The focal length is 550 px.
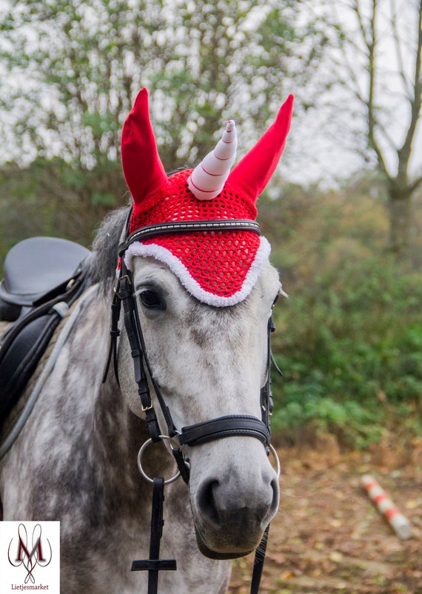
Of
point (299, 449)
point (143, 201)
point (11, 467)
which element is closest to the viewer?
point (143, 201)

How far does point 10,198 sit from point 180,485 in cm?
616

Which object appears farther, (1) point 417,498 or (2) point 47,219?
(2) point 47,219

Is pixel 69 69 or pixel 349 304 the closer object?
pixel 69 69

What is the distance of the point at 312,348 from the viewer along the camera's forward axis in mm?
8555

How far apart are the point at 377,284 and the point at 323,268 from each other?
4.18ft

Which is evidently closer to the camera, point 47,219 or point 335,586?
point 335,586

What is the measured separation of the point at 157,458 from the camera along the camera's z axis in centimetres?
194

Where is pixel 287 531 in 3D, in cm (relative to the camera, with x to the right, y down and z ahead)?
(72, 221, 520)

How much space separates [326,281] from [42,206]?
18.1ft

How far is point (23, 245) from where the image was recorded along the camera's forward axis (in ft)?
10.8

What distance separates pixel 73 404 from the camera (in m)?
2.17

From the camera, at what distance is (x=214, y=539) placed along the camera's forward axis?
1.44 meters

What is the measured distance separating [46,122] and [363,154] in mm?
5863

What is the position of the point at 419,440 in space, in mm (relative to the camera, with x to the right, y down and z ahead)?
(2616, 1798, 6910)

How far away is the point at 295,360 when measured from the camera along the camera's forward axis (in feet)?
28.0

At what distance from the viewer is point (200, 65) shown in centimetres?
657

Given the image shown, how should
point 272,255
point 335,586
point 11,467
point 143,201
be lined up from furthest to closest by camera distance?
point 272,255, point 335,586, point 11,467, point 143,201

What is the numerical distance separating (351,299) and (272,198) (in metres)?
2.64

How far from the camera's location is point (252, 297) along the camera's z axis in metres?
1.66

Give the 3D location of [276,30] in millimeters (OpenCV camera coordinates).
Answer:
(799, -3247, 6715)

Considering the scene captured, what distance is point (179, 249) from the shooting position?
5.46 ft

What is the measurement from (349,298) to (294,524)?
520 cm
